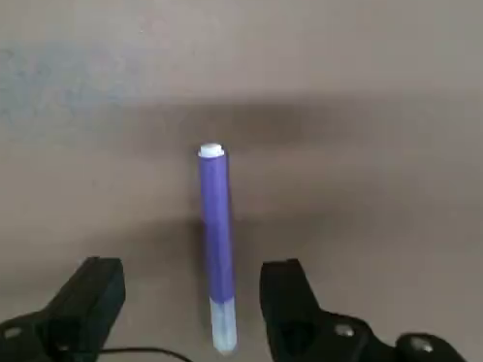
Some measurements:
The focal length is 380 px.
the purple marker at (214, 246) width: 16 mm.
